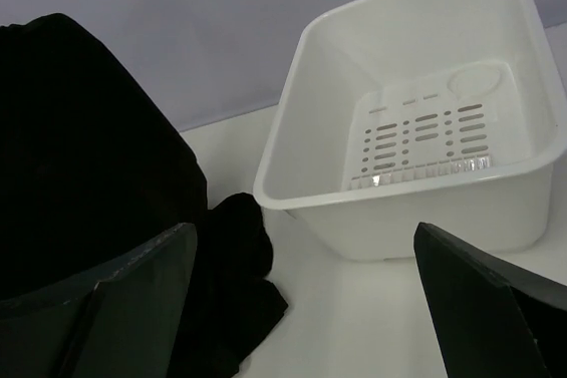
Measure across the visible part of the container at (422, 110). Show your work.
Physical size ≈ 27.0 cm
Edge pixels: (255, 183), (560, 81)
Size in the image = √((560 − 255)² + (183 − 81)²) = 322 px
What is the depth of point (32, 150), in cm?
36.1
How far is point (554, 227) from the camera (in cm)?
39.4
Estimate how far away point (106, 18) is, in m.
0.743
